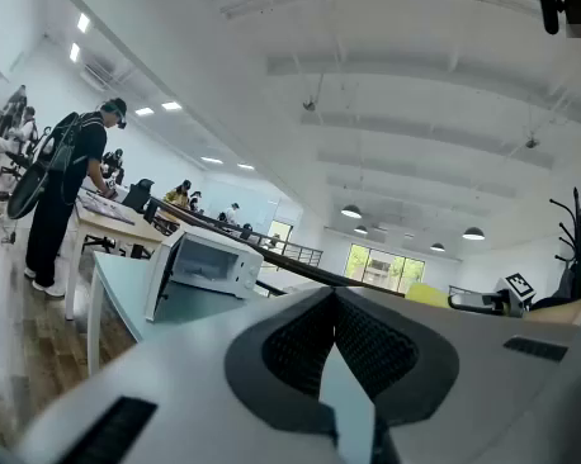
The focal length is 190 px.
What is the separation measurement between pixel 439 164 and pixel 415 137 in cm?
105.6

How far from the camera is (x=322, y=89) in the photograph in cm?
264.1

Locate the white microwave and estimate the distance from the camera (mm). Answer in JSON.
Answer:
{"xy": [204, 263], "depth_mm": 1050}

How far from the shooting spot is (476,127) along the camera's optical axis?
1952mm

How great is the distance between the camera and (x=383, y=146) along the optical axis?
3.520 metres

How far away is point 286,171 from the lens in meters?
4.239

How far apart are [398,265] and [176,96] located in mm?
7354

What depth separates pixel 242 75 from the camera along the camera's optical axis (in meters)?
2.276

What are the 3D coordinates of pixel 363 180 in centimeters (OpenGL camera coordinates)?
(203.5, 142.3, -497.2)

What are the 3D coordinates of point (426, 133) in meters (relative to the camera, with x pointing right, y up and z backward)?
(2.462, 1.750, -2.625)

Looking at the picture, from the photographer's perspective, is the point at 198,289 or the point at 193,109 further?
the point at 193,109

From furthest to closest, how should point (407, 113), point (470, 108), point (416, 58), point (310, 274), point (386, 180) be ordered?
point (386, 180) → point (407, 113) → point (470, 108) → point (416, 58) → point (310, 274)

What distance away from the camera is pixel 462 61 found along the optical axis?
1127 millimetres

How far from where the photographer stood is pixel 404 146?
3229 mm

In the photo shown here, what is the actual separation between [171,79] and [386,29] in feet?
8.351

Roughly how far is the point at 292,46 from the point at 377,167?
3.308 metres

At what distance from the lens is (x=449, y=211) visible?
435.9 centimetres

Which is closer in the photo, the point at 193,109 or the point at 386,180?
the point at 193,109
